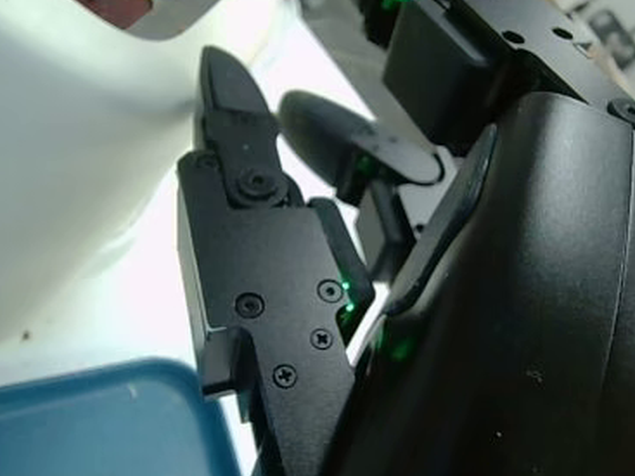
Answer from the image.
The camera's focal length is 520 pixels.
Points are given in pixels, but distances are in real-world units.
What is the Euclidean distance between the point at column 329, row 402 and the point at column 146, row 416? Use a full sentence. Between the point at column 329, row 402 and the point at column 146, row 416, the distance is 200 mm.
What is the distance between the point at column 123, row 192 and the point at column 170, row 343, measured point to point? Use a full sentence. The estimated distance from the point at column 170, row 343 to the point at column 123, row 192 is 144 mm.
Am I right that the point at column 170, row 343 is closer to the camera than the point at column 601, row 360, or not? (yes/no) no
